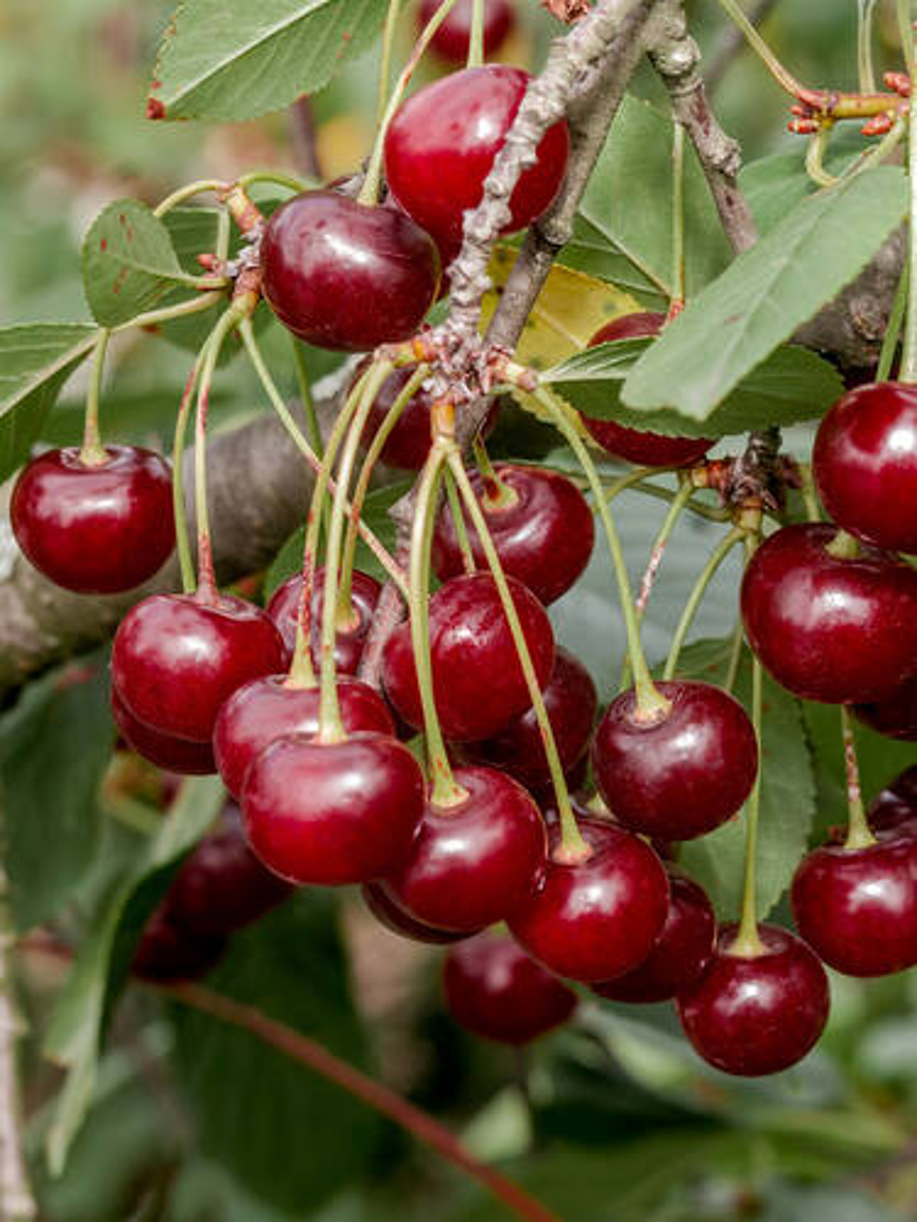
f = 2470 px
the green leaf @ x=128, y=262 real width: 1.3 centimeters
breadth of the ripe cherry @ x=468, y=152: 2.0 centimeters
the green leaf @ x=128, y=262 depth from viewpoint: 30.1 centimeters
the cherry stem @ x=526, y=665 camera range: 27.1 centimeters
the cherry stem @ x=526, y=665 length: 4.8 centimeters
